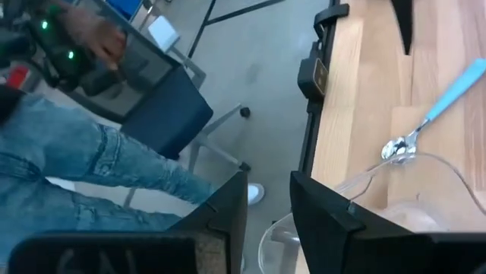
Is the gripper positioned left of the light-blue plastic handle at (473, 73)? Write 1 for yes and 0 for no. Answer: 1
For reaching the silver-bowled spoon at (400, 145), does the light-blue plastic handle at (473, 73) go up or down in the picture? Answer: down
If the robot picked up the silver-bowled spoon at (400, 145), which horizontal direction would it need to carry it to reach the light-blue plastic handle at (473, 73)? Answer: right
